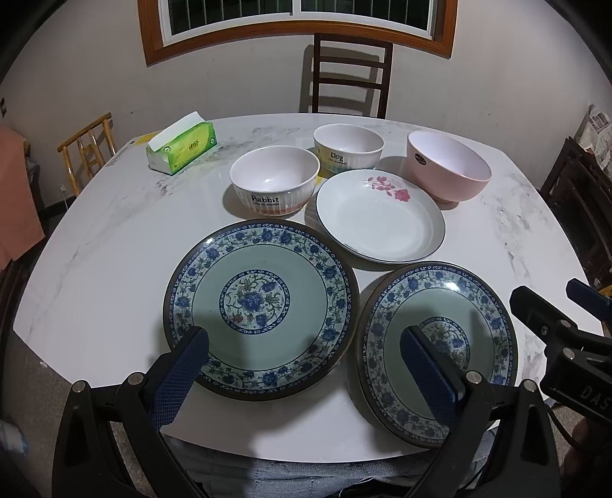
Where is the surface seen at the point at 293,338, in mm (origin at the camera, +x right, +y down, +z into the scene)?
(-11, 71, 209)

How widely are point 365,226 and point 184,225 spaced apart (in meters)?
0.252

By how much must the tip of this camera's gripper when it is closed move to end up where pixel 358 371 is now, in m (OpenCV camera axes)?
(0.045, 0.058, 0.047)

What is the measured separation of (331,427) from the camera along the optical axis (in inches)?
6.48

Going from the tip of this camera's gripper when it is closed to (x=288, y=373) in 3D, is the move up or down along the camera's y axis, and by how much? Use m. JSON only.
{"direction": "down", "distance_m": 0.061}

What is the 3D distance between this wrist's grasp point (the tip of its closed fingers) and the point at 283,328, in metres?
0.092

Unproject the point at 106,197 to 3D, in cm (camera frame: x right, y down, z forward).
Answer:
(-44.3, -14.2, 37.3)

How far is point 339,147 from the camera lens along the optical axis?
1.253 ft

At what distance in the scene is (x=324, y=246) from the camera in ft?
0.834

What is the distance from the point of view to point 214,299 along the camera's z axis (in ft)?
0.759

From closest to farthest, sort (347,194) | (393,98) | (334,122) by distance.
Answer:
1. (347,194)
2. (334,122)
3. (393,98)

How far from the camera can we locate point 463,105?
35.03 inches

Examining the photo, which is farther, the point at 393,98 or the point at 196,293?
the point at 393,98

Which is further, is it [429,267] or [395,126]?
[395,126]

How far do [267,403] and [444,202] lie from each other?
1.231 ft

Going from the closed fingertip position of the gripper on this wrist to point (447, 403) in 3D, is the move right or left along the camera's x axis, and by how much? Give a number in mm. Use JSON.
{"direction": "right", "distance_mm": 48}

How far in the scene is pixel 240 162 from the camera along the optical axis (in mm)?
291

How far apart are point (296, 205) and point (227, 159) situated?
229 mm

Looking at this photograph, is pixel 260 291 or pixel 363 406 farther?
pixel 260 291

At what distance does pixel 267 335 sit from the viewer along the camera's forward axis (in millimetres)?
211

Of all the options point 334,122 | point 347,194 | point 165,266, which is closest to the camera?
point 165,266

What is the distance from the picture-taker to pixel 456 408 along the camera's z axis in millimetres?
52

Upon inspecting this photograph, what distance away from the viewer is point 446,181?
0.266 meters

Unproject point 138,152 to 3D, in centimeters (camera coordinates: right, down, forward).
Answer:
(-46.5, -30.2, 48.7)

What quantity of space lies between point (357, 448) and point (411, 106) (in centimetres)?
136.6

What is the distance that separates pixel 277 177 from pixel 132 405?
33.0cm

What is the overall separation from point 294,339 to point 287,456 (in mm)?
111
